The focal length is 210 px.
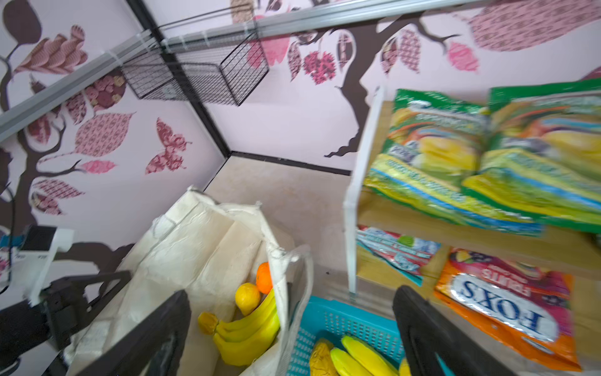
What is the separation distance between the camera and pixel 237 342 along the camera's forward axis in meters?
0.413

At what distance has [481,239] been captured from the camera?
0.173 meters

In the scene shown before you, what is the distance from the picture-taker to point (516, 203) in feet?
0.510

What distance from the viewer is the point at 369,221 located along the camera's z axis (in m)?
0.209

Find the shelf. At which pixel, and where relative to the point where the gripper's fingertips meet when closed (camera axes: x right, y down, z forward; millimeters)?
[353, 201], offset (58, -30, 103)

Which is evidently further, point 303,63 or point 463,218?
point 303,63

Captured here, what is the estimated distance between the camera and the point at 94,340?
301 mm

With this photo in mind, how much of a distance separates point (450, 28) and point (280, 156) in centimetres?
58.9

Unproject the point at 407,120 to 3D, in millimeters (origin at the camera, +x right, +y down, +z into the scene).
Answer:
(129, -60, 235)

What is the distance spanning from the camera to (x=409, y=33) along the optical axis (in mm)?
403

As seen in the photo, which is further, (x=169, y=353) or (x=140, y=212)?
(x=140, y=212)

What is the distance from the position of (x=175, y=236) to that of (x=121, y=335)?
150 mm

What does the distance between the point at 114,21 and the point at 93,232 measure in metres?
0.533

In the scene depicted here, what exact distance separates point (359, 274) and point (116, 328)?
1.267 feet

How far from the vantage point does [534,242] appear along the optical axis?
0.163m

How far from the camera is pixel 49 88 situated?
0.453 metres

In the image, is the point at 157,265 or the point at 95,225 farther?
the point at 95,225

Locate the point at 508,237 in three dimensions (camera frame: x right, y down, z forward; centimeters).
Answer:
(17.3, 4.4, 16.8)
